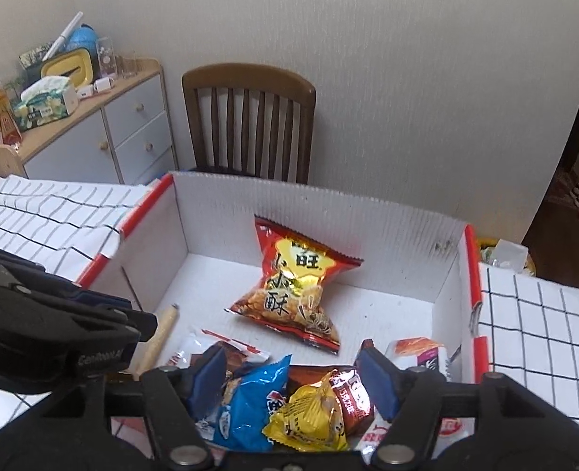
Q1. From where this photo was taken, how far away is pixel (172, 236) in cm? Number only.
A1. 33.8

Q2. Which one is more in the foreground, pixel (241, 13) or pixel (289, 292)?
A2. pixel (289, 292)

Q3. What's the depth of pixel (155, 300) in this frame in cm? Number only.
A3. 32.2

Q4. In this photo, does pixel (522, 79) lie less than 49 cm from the point the shot was taken from?
A4. no

Q5. How far from the camera would you say pixel (176, 161) is in cm? Number only.
A5. 120.4

Q6. Looking at this photo, what's the depth of pixel (223, 13) in cm? Number only.
A6. 84.4

